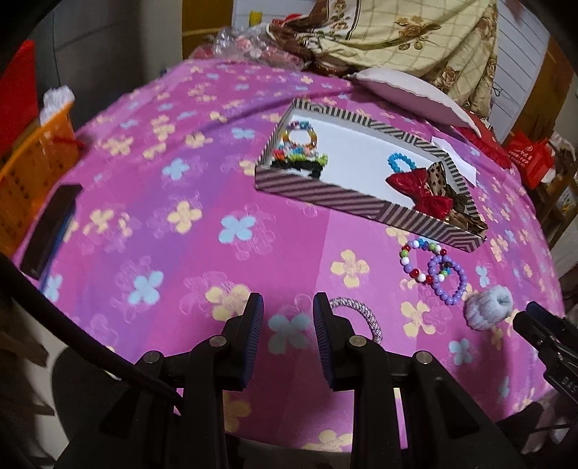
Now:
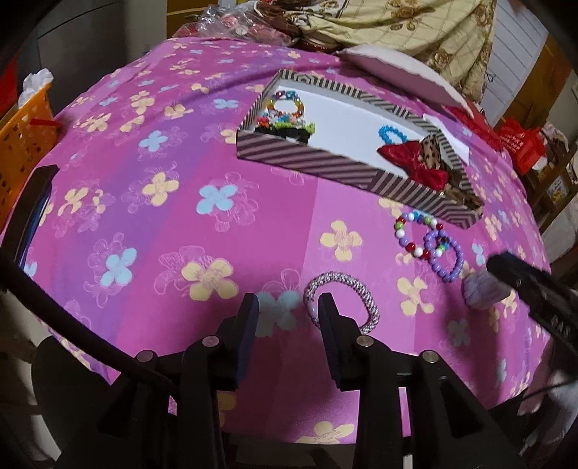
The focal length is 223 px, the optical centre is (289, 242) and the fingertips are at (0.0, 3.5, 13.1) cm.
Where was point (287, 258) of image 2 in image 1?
[300, 284]
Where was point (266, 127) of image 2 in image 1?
[281, 160]
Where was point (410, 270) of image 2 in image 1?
[414, 294]
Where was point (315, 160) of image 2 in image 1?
[327, 193]
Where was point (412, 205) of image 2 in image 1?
[418, 232]
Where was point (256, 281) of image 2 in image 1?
[272, 304]
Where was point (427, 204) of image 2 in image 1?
[432, 231]
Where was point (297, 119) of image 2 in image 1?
[311, 150]
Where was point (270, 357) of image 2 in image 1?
[282, 372]
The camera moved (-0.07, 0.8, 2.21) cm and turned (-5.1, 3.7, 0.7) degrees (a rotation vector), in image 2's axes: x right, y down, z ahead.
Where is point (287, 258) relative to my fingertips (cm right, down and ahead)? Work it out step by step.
Same point in image 1: (300, 284)
Lens distortion: small
Without the rotation = (300, 284) rotated by (5.1, -3.7, -0.7) degrees = (286, 264)
Parallax in y = 264 - 258 = 6 px, too small to triangulate
Depth ~ 18.2 cm
Right of the camera = (x - centre x) * depth / focal length = (287 - 289) * 18.2 / 223 = -0.2 cm
Down from the camera = (y - centre y) * depth / focal length = (258 - 242) * 18.2 / 223 = 1.3 cm
From the fingertips = (right, down, depth) - fingertips = (-0.2, 1.3, 18.2) - (0.0, 3.5, 13.1) = (-0.2, -2.2, 5.1) cm
Would closing now pinch that exact spot? no
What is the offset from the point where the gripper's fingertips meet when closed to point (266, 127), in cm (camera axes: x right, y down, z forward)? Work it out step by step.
Same point in image 1: (281, 160)
Lens distortion: too large to triangulate
Depth ~ 23.8 cm
Right of the camera ~ -2.8 cm
Down from the camera ~ -13.6 cm
From the fingertips = (right, down, depth) - fingertips = (-2.8, -13.6, 23.8) - (0.0, 3.5, 13.1) = (-2.8, -17.1, 10.7) cm
Would closing now pinch that exact spot? no
